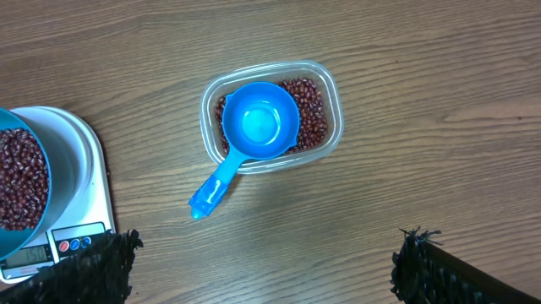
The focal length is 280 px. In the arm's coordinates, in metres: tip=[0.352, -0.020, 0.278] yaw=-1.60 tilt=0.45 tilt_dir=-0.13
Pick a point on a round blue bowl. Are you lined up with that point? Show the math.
Round blue bowl: pixel (13, 239)
Where the gripper would land: (259, 179)
Gap right in the picture ≈ -0.289 m
Gap up in the picture ≈ -0.067 m
Picture right, in the arm's axes = (cos(yaw), sin(yaw)) = (cos(-1.60), sin(-1.60)) = (-0.029, -1.000)
Picture up, in the arm's axes = (-sin(yaw), cos(yaw)) = (1.000, -0.029)
Move = gap right × picture right + gap up × picture up = -0.289 × (-0.029, -1.000) + (-0.067) × (1.000, -0.029) = (-0.059, 0.291) m
New position = tip + move = (0.352, -0.020) + (-0.059, 0.291) = (0.293, 0.271) m
Length of the move = √((-0.059)² + 0.291²) = 0.297 m
Lined up (within 0.02 m)? 0.297 ≥ 0.02, so no
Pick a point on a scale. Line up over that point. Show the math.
Scale: pixel (83, 223)
Where the gripper would land: (259, 179)
Gap right in the picture ≈ -0.228 m
Gap up in the picture ≈ -0.056 m
Picture right, in the arm's axes = (cos(yaw), sin(yaw)) = (cos(-1.60), sin(-1.60)) = (-0.029, -1.000)
Picture up, in the arm's axes = (-sin(yaw), cos(yaw)) = (1.000, -0.029)
Move = gap right × picture right + gap up × picture up = -0.228 × (-0.029, -1.000) + (-0.056) × (1.000, -0.029) = (-0.049, 0.230) m
New position = tip + move = (0.352, -0.020) + (-0.049, 0.230) = (0.303, 0.210) m
Length of the move = √((-0.049)² + 0.230²) = 0.235 m
Lined up to begin with (within 0.02 m)? 0.235 ≥ 0.02, so no
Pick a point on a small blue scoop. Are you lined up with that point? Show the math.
Small blue scoop: pixel (259, 117)
Where the gripper would land: (259, 179)
Gap right in the picture ≈ 0.001 m
Gap up in the picture ≈ 0.080 m
Picture right, in the arm's axes = (cos(yaw), sin(yaw)) = (cos(-1.60), sin(-1.60)) = (-0.029, -1.000)
Picture up, in the arm's axes = (-sin(yaw), cos(yaw)) = (1.000, -0.029)
Move = gap right × picture right + gap up × picture up = 0.001 × (-0.029, -1.000) + 0.080 × (1.000, -0.029) = (0.080, -0.003) m
New position = tip + move = (0.352, -0.020) + (0.080, -0.003) = (0.432, -0.023) m
Length of the move = √(0.080² + (-0.003)²) = 0.080 m
Lined up (within 0.02 m)? 0.080 ≥ 0.02, so no
